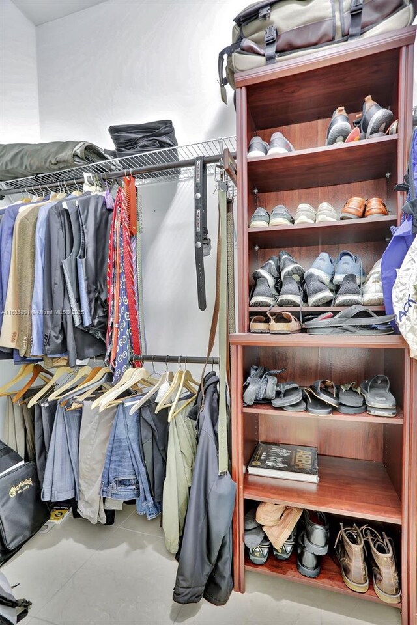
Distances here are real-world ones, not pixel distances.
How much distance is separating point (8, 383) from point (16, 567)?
2.65 feet

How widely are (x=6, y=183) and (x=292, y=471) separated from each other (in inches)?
82.7

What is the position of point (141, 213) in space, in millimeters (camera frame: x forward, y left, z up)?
(1671, 373, 551)

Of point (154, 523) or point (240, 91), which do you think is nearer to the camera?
point (240, 91)

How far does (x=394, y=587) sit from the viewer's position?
997mm

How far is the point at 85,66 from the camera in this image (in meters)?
1.92

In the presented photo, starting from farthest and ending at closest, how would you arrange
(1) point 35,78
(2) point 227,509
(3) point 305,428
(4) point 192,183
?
1. (1) point 35,78
2. (4) point 192,183
3. (3) point 305,428
4. (2) point 227,509

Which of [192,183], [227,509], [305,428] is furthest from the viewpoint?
[192,183]

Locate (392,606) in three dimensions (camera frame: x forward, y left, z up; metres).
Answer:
(1.03, -0.64, -1.02)

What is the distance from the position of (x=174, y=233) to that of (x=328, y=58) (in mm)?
1033

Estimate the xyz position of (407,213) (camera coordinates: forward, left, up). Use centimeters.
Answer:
(92, -61, 30)

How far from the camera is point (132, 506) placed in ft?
5.41

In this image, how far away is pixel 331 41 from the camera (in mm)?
1056

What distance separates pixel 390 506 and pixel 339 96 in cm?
156

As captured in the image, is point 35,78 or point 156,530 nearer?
point 156,530

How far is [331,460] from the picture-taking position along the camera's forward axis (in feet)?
4.41

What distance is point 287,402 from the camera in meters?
1.11

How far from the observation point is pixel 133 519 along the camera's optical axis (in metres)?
1.54

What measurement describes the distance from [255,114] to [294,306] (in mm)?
881

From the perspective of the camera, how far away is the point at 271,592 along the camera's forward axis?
1.12 m

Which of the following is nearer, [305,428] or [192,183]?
[305,428]

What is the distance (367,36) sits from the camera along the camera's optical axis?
1.00 m

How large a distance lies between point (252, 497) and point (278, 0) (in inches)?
70.9
